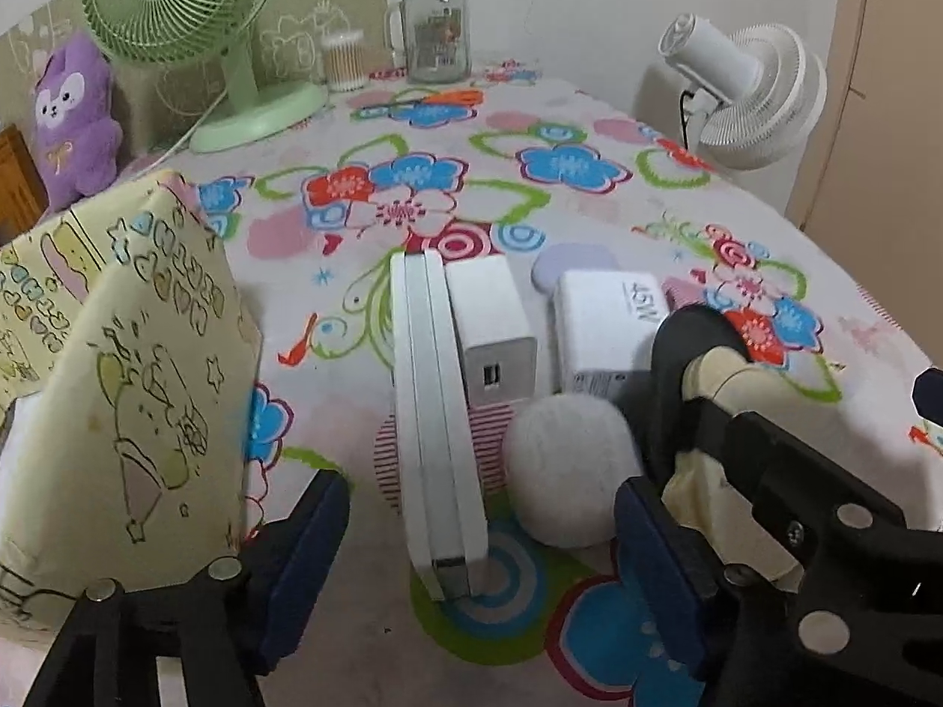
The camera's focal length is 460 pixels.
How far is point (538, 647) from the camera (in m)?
0.119
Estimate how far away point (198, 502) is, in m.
0.115
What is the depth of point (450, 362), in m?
0.141
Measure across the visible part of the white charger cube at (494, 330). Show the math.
True size ≈ 5.7 cm
Endpoints: (482, 257), (507, 402)
Apparent size = √((507 - 482)² + (402 - 257)²) = 147 px
